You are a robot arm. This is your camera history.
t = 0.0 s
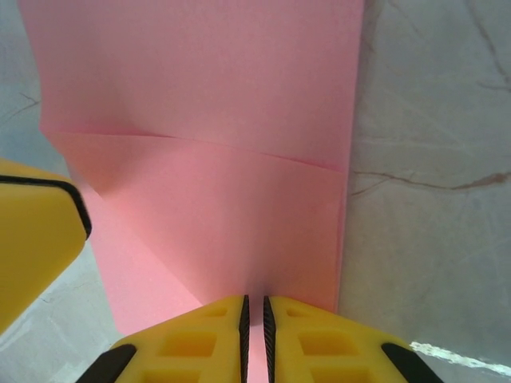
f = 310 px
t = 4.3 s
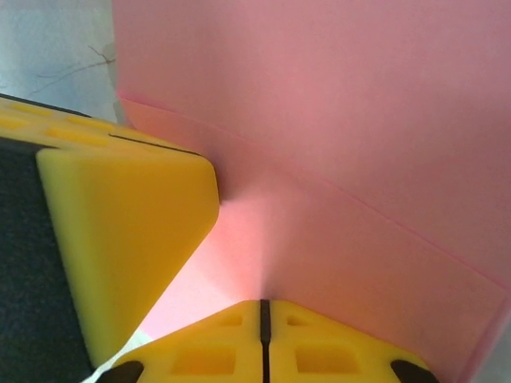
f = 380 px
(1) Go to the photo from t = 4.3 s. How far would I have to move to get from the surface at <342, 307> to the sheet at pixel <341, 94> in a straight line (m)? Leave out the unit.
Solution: 0.045
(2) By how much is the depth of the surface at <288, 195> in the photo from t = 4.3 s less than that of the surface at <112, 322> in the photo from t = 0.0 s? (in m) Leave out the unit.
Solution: 0.065
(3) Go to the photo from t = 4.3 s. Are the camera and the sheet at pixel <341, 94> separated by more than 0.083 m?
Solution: No.
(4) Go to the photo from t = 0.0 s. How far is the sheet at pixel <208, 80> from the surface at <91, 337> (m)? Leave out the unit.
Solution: 0.151
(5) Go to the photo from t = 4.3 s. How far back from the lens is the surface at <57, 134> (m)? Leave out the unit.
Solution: 0.063
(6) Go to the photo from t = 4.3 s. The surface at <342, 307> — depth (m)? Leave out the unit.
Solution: 0.081
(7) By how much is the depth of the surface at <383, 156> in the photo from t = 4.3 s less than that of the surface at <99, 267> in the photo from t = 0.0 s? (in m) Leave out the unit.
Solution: 0.065
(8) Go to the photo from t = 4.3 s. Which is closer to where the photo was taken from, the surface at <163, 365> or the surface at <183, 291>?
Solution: surface at <163, 365>
